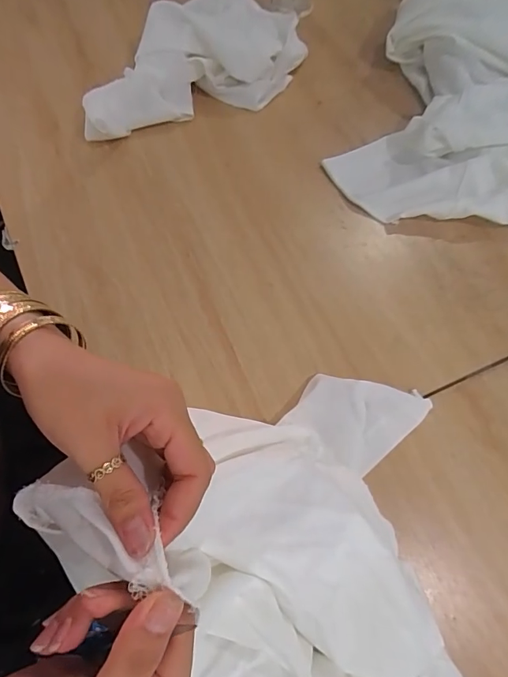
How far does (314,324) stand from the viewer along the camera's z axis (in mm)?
463

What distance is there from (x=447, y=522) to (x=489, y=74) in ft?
1.735

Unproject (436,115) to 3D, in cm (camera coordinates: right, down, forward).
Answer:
(20.8, -25.9, 51.5)

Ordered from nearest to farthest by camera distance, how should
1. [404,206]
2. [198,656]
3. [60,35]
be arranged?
[198,656], [404,206], [60,35]

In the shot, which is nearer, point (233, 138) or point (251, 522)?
point (251, 522)

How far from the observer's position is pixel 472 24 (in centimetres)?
55.5

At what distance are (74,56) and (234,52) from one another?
0.816ft

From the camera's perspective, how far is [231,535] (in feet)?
0.942

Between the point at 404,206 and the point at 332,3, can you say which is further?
the point at 332,3

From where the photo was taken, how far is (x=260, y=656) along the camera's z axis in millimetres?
283

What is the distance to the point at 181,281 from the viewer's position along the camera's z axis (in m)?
0.462

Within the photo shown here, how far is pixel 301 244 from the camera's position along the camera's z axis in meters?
0.500

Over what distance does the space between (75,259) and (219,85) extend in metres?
0.307

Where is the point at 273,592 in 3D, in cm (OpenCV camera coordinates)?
(1.1, 18.0, 29.1)

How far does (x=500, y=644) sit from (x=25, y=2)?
39.46 inches

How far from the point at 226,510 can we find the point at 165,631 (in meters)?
0.130

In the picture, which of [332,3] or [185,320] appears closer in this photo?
[185,320]

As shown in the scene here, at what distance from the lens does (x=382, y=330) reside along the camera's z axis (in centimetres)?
46.6

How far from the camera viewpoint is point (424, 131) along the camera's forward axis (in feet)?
1.669

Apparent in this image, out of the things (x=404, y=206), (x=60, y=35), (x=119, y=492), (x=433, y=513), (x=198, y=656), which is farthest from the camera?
(x=60, y=35)

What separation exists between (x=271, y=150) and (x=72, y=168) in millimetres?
257

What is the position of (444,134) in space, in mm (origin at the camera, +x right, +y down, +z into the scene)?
(213, -234, 507)

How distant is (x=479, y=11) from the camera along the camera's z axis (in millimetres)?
555
